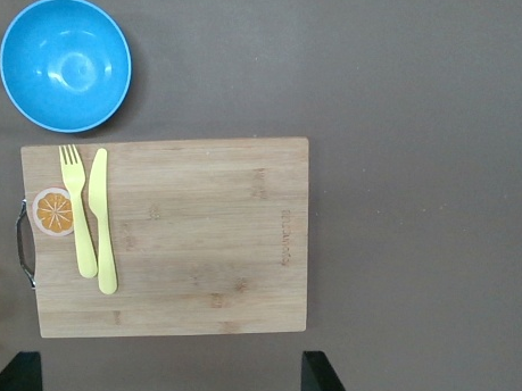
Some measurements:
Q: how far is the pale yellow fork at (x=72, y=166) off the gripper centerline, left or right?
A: 137 mm to the left.
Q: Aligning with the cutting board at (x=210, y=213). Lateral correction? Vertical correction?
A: 22 mm to the right and 10 mm up.
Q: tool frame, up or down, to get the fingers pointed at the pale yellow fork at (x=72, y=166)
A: Up.
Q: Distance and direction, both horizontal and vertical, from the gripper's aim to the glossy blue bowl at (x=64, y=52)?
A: 139 mm to the left and 189 mm up.
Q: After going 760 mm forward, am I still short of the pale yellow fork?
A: No.
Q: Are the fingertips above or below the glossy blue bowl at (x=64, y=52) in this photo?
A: Below.
